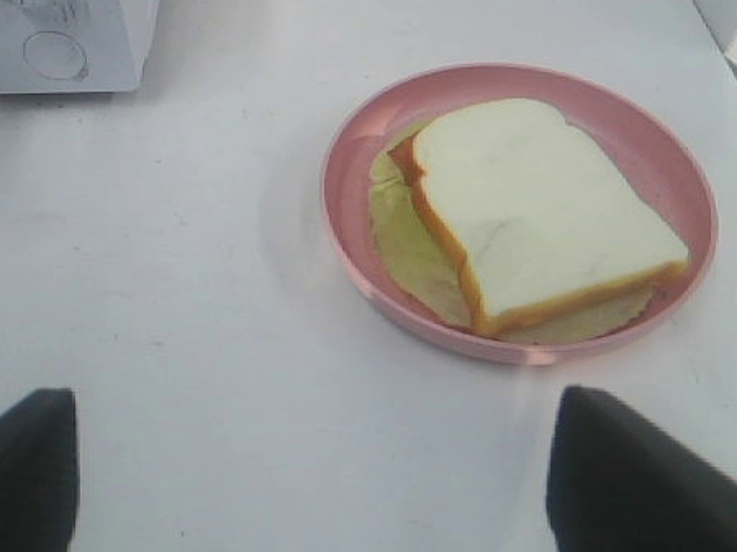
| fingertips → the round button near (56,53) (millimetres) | 426 |
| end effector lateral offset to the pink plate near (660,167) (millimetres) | right: 203 |
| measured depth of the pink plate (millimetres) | 467 |
